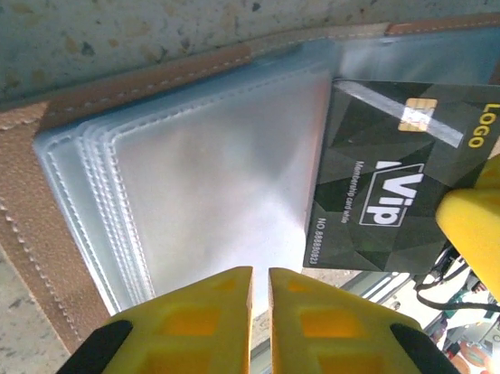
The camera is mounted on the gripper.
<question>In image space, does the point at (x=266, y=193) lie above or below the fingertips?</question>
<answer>above</answer>
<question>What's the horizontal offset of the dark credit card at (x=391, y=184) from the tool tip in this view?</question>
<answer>right by 4.4 cm</answer>
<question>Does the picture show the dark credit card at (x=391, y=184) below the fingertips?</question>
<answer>no</answer>
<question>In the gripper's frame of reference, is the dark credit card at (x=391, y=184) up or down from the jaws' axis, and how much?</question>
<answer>up by 1.1 cm</answer>
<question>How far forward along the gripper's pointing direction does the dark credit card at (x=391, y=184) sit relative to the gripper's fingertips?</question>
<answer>3.4 cm</answer>
